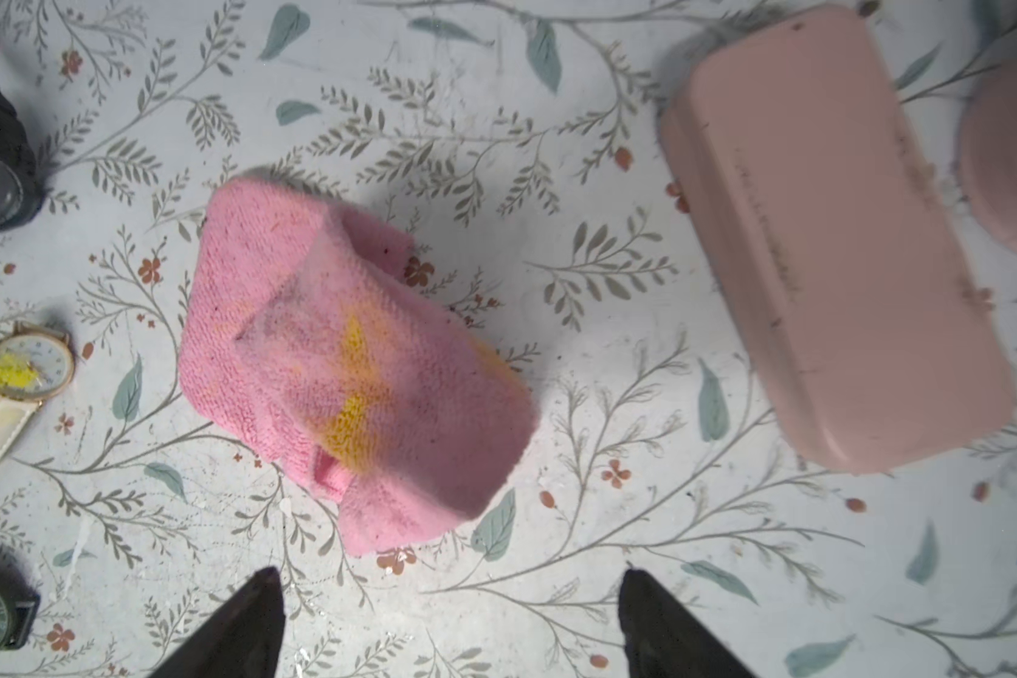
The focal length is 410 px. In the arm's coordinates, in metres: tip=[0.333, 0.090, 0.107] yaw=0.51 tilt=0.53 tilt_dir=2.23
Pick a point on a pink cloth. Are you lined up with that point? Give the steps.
Pink cloth: pixel (346, 371)
Spot straight below the gripper: (478, 488)
Error right in the image ≈ -0.042 m
Error up in the image ≈ 0.048 m
Image right, in the arm's axes = (cos(yaw), sin(yaw)) = (cos(0.51), sin(0.51)) = (0.873, 0.488)
Image up, in the arm's axes = (-sin(yaw), cos(yaw)) = (-0.488, 0.873)
Move = error right × image right + error up × image up = -0.042 × (0.873, 0.488) + 0.048 × (-0.488, 0.873) = (-0.060, 0.021) m
Target = tip + move = (0.333, 0.090) + (-0.060, 0.021) = (0.273, 0.111) m
Distance to move = √((-0.060)² + 0.021²) = 0.064 m
Lined up (within 0.02 m)? 0.064 ≥ 0.02, so no
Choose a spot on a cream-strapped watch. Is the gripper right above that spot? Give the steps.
Cream-strapped watch: pixel (24, 371)
Spot straight below the gripper: (478, 488)
Error right in the image ≈ -0.218 m
Error up in the image ≈ 0.050 m
Image right, in the arm's axes = (cos(yaw), sin(yaw)) = (cos(0.51), sin(0.51)) = (0.873, 0.488)
Image up, in the arm's axes = (-sin(yaw), cos(yaw)) = (-0.488, 0.873)
Move = error right × image right + error up × image up = -0.218 × (0.873, 0.488) + 0.050 × (-0.488, 0.873) = (-0.215, -0.063) m
Target = tip + move = (0.333, 0.090) + (-0.215, -0.063) = (0.118, 0.027) m
Distance to move = √((-0.215)² + (-0.063)²) = 0.224 m
Lined up (within 0.02 m)? 0.224 ≥ 0.02, so no
